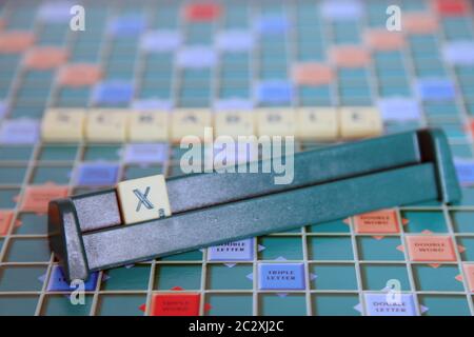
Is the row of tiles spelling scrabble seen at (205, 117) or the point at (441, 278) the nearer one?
The point at (441, 278).
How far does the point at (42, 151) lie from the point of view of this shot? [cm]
54.7 centimeters.
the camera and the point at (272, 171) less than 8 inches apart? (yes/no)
No.
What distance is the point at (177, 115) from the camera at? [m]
0.556 meters.
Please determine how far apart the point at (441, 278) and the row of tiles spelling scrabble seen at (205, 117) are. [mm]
143 millimeters.
